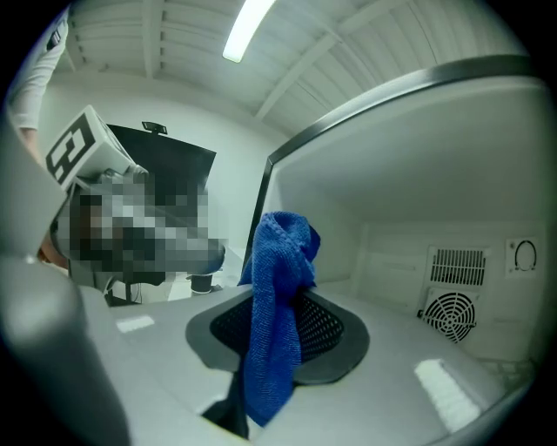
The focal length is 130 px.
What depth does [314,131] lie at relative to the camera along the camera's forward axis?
86 millimetres

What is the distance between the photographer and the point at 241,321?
0.07 m

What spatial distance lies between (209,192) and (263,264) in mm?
1485

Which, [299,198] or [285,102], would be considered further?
[285,102]

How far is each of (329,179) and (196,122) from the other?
1.90 metres

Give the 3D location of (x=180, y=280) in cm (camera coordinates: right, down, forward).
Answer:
(-59.5, 35.6, 63.9)

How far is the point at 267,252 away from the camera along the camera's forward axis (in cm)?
8.2

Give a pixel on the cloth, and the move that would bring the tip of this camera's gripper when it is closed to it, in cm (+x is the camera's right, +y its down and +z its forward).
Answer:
(274, 287), offset (0.3, -1.0, -2.8)

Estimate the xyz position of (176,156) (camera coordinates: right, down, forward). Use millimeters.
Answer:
(-818, -506, 820)

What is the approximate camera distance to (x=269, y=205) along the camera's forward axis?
125mm

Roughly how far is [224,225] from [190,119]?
135.5 centimetres

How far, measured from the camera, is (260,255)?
8.2 cm

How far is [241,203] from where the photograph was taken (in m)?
1.50

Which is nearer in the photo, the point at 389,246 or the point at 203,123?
the point at 389,246

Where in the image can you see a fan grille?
[453, 316]

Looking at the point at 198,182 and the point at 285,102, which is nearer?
the point at 198,182

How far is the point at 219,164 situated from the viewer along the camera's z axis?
4.525ft

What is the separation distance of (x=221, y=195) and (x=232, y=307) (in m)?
1.50

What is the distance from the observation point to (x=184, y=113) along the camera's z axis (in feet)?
3.65
